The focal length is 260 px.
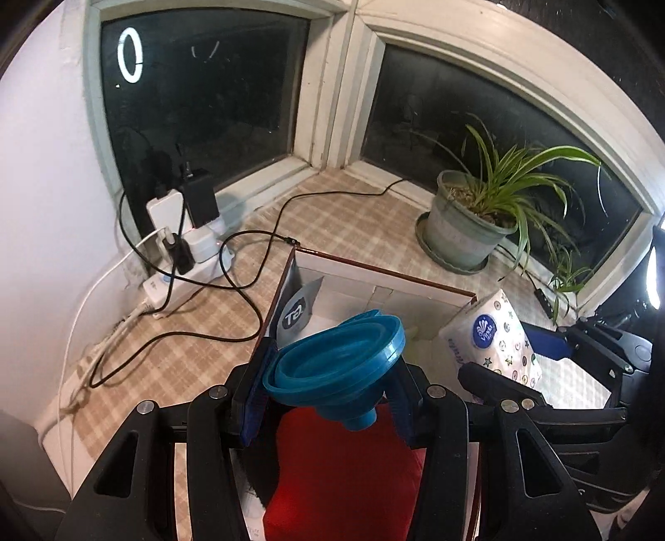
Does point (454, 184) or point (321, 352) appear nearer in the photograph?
point (321, 352)

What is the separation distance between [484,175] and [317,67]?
38.0cm

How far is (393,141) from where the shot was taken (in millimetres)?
483

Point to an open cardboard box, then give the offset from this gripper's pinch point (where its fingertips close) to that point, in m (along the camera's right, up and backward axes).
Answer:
(386, 274), offset (0.055, 0.036, -0.100)

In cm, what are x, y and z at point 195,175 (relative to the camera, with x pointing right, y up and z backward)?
(-15.7, 12.0, -25.8)

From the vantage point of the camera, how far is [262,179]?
0.44m

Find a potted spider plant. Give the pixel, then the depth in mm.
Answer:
[465,224], 324 mm

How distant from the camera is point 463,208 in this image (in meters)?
0.31

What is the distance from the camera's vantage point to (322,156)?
0.51 meters

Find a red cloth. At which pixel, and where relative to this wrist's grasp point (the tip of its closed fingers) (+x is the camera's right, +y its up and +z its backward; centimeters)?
(345, 474), offset (1.0, -7.8, 1.7)

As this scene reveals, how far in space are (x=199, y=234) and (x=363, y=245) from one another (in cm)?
24.2

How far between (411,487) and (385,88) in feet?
1.94

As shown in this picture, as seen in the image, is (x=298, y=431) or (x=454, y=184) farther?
(x=454, y=184)

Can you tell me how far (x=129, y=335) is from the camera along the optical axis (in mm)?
238

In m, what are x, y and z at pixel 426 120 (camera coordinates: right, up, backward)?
(0.196, 0.308, -0.412)

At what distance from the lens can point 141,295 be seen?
0.27 metres

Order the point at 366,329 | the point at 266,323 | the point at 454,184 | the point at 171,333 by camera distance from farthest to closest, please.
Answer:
the point at 454,184
the point at 171,333
the point at 266,323
the point at 366,329

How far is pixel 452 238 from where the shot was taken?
0.36m

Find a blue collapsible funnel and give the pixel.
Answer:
[336, 366]

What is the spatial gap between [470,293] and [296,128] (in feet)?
1.47

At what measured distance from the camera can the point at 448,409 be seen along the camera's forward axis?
0.07 m
